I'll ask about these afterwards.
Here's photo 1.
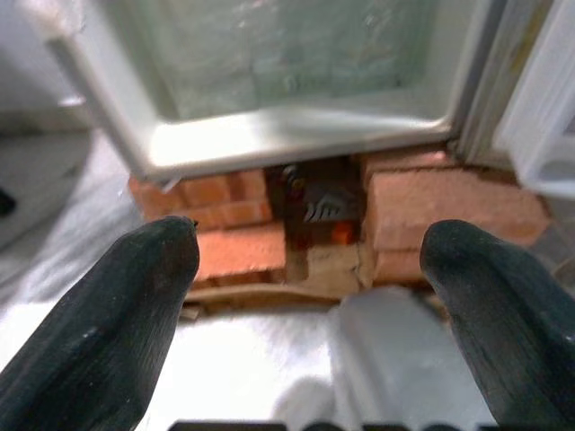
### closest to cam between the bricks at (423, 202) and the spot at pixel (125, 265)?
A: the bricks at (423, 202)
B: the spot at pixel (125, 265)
B

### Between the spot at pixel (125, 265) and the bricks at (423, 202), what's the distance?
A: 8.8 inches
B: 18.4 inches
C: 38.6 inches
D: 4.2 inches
B

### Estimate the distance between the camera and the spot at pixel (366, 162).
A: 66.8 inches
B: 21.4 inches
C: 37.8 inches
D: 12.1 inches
B

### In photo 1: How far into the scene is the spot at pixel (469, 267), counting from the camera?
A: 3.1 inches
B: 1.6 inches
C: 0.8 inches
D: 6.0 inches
A

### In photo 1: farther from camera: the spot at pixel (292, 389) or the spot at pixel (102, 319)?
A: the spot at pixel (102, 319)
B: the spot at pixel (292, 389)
B

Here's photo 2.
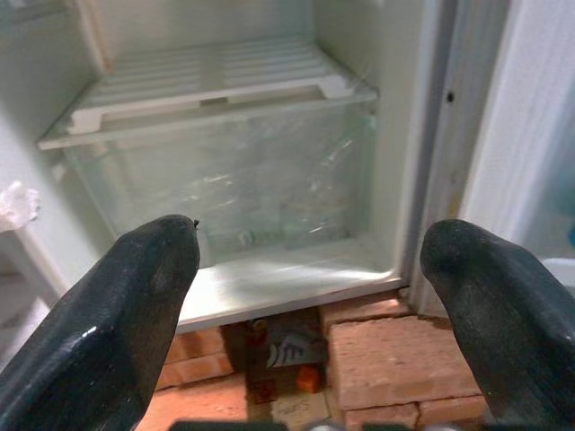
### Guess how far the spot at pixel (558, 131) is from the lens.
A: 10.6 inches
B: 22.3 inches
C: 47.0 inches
A

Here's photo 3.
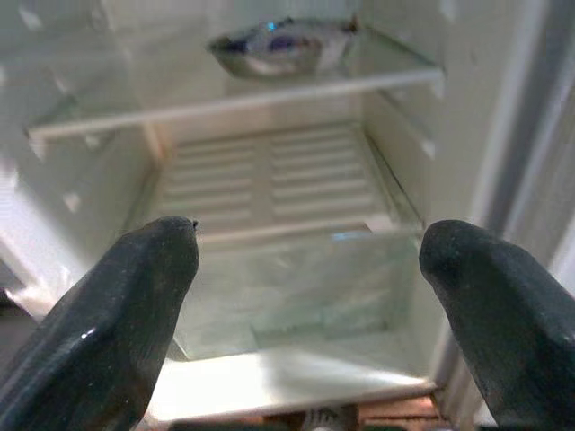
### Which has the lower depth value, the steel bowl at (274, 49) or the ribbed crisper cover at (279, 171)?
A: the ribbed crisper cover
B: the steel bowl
B

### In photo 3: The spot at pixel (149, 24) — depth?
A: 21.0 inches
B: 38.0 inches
A

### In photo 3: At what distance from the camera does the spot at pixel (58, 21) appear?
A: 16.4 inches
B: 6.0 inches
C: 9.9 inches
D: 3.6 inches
A

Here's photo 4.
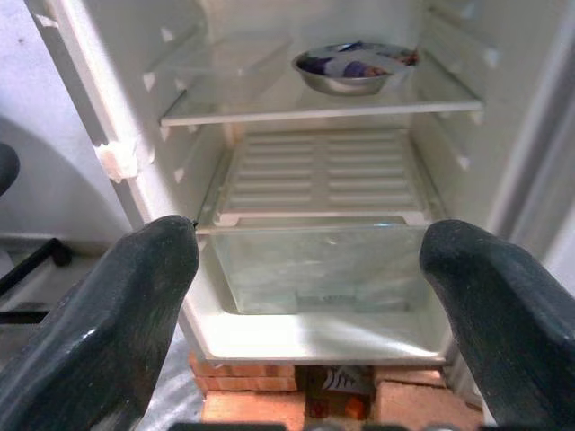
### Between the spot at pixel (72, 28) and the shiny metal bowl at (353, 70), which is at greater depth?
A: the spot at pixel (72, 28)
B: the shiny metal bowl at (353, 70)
B

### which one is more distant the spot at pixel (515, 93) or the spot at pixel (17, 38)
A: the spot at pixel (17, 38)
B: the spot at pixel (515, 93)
A

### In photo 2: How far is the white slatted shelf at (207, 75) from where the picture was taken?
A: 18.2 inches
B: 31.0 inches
A

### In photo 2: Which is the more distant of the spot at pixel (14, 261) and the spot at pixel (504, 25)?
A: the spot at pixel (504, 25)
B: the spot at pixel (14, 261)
B

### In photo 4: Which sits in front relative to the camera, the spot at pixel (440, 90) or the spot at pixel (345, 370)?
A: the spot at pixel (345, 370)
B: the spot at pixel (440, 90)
B

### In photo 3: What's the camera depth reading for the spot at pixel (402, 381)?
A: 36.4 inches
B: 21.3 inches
B

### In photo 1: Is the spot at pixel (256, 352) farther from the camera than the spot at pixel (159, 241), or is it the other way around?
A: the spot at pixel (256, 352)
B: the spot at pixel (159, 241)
A

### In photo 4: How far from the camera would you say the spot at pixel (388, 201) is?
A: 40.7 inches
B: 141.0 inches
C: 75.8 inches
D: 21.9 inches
D

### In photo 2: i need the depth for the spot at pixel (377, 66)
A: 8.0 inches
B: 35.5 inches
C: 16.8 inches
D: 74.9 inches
C

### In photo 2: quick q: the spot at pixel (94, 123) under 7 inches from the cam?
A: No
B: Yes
A

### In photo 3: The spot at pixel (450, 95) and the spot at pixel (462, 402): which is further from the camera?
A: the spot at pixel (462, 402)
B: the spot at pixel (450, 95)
A

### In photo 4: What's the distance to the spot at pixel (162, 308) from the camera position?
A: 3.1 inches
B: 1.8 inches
A

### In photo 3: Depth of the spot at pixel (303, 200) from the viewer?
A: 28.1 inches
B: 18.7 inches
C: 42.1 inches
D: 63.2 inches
B

